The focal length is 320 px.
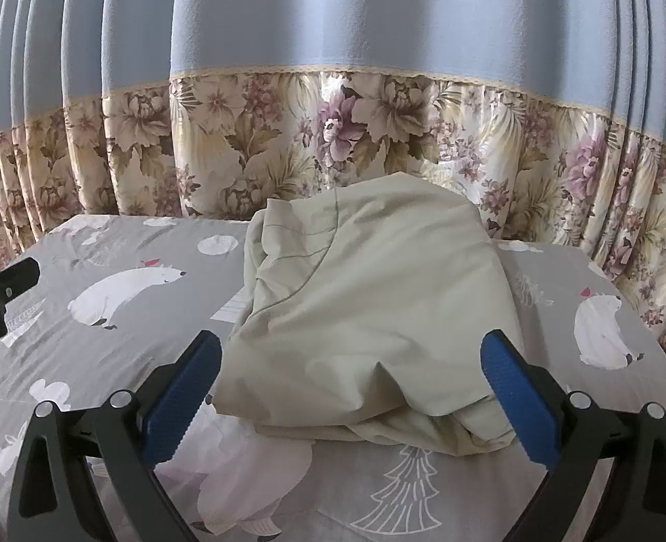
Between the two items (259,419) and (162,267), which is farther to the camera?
(162,267)

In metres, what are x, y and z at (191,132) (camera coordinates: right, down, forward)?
(-0.228, -0.213, 0.433)

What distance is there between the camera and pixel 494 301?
215mm

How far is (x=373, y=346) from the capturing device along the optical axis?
0.675ft

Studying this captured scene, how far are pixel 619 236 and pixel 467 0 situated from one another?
54.1 cm

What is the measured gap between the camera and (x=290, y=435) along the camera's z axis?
0.654ft

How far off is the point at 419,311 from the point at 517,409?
0.498 feet

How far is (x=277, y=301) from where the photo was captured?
23.9 centimetres

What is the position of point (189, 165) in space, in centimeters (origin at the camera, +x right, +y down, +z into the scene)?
(-23.7, -16.8, 46.2)

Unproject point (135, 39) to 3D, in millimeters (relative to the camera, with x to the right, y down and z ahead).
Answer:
(-368, -404, 373)

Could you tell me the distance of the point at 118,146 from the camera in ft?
1.54

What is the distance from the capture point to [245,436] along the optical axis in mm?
199

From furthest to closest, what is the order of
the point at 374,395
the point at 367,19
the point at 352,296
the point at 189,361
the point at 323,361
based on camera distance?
the point at 367,19 → the point at 352,296 → the point at 323,361 → the point at 374,395 → the point at 189,361

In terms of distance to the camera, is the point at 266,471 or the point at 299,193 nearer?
the point at 266,471

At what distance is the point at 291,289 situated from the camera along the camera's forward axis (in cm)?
25.1

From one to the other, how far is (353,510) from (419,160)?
1.762 feet

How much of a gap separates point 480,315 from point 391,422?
3.83 inches

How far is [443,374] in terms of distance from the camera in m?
0.18

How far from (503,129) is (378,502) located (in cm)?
49.3

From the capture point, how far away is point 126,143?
476 millimetres

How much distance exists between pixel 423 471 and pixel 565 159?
0.54m

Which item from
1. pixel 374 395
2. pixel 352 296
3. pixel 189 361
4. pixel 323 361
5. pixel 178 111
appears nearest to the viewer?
pixel 189 361

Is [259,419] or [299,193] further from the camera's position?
[299,193]
